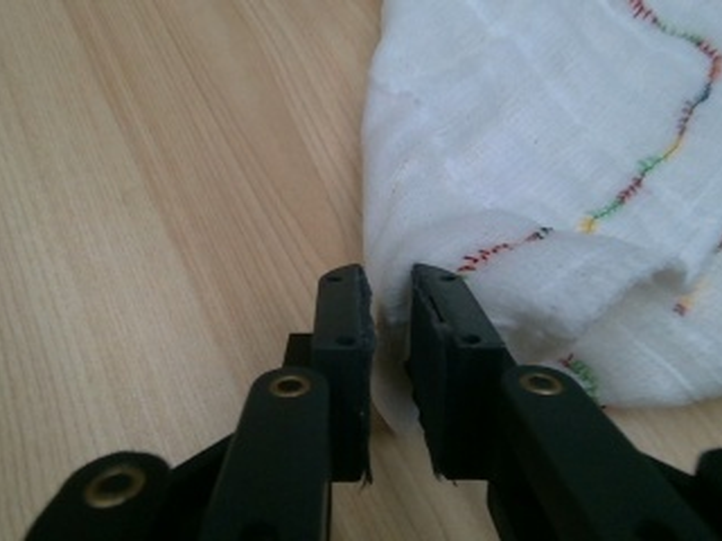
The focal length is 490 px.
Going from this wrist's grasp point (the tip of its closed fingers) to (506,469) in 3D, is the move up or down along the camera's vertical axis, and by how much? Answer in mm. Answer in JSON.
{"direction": "down", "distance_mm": 21}

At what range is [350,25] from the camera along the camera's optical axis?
0.572 feet

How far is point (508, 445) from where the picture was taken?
6.8 centimetres

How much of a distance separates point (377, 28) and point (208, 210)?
0.304 feet

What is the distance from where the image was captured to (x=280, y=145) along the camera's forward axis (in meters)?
0.151

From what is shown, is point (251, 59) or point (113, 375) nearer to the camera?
point (113, 375)

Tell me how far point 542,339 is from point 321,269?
0.060 m

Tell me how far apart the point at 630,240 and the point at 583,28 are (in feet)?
0.289

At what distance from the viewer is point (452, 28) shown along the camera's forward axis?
165 millimetres

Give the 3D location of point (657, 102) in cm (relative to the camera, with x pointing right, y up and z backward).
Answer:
(9.8, 5.5, -16.4)

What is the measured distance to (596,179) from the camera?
14.2 cm

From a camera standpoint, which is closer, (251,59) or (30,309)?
(30,309)

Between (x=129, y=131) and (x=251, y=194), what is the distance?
0.145 feet

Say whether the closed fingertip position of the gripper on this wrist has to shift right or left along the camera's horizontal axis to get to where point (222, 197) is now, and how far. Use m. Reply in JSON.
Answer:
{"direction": "left", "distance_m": 0.046}

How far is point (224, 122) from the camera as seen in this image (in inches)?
6.00

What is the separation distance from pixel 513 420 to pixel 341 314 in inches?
1.22

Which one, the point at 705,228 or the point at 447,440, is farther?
the point at 705,228

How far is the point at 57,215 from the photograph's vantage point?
5.31 inches

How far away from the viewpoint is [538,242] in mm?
117

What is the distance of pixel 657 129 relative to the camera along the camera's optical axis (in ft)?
0.514

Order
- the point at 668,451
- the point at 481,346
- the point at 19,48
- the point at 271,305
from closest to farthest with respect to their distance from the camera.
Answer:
the point at 481,346
the point at 668,451
the point at 271,305
the point at 19,48

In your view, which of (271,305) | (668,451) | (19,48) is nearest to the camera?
(668,451)

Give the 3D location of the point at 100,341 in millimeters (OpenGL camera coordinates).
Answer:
(-66, -18, -122)

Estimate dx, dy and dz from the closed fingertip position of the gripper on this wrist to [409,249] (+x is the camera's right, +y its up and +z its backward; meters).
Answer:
(0.006, 0.011, 0.000)

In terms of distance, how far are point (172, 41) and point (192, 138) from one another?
0.042 metres

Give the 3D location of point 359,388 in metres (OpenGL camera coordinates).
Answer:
(0.000, -0.017, -0.072)

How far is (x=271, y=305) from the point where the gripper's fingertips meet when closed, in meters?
0.034
